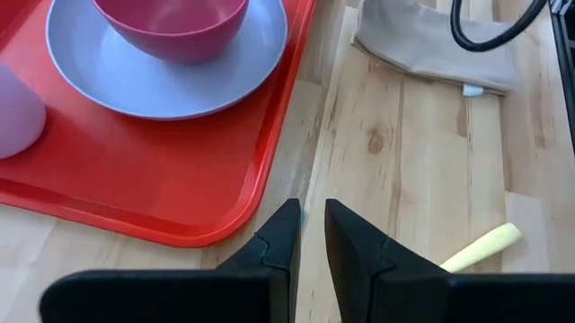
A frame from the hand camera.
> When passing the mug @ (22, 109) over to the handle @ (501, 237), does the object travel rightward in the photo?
yes
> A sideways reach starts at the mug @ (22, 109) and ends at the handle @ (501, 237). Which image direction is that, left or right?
right
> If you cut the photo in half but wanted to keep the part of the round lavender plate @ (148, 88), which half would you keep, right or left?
left
